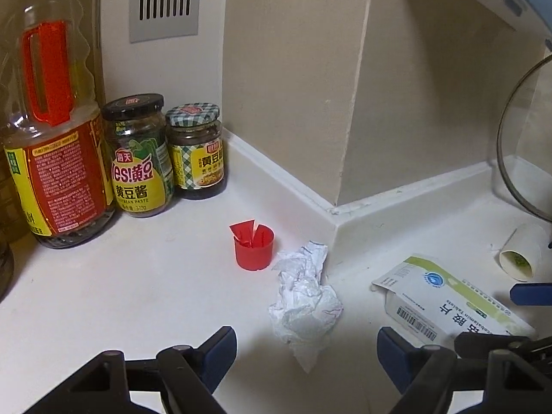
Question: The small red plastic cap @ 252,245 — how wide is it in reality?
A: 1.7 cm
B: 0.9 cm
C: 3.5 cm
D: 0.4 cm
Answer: C

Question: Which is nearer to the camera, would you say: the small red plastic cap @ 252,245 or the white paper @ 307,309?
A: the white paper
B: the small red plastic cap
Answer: A

